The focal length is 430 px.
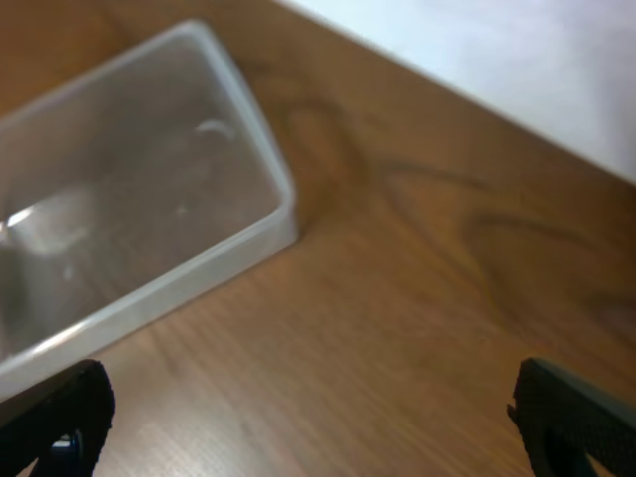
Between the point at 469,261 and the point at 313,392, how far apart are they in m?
0.164

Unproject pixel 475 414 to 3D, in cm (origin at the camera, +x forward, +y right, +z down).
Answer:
(32.1, 11.7, 13.0)

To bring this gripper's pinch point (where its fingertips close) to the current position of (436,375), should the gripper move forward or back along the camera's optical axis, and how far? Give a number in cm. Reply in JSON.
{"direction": "forward", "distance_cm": 23.7}

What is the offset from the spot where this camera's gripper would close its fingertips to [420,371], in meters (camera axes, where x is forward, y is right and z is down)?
(0.239, 0.082, 0.068)

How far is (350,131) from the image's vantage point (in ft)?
1.306

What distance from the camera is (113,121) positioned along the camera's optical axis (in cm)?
36.2

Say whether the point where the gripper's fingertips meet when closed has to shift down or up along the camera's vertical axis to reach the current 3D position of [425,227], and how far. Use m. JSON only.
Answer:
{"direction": "up", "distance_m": 0.044}

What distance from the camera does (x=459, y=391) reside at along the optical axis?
0.327m

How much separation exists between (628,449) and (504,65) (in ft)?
1.088

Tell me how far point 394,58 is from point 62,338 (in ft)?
1.195

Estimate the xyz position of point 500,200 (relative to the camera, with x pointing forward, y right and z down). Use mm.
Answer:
(364, 153, -32)

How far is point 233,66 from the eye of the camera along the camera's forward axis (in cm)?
43.3

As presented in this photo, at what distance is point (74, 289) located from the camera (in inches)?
15.19

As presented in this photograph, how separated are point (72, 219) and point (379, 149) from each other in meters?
0.300

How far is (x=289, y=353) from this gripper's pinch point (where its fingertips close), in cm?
26.2

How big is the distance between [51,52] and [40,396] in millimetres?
522

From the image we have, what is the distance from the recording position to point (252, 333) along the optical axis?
1.172 feet

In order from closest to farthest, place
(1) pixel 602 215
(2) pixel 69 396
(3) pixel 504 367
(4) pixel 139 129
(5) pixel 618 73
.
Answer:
(2) pixel 69 396 → (5) pixel 618 73 → (3) pixel 504 367 → (1) pixel 602 215 → (4) pixel 139 129

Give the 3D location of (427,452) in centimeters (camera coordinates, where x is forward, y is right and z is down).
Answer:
(31.8, 8.0, 15.7)

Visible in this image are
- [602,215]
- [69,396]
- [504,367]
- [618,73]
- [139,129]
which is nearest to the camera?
[69,396]

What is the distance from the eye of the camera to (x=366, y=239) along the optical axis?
368mm

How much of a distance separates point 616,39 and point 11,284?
51.5 centimetres

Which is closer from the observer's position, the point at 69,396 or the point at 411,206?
the point at 69,396

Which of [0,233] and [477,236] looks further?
[0,233]

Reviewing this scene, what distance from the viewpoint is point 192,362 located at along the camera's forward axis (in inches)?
14.02

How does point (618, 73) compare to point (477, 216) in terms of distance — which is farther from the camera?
point (477, 216)

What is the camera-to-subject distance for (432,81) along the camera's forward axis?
1.320 ft
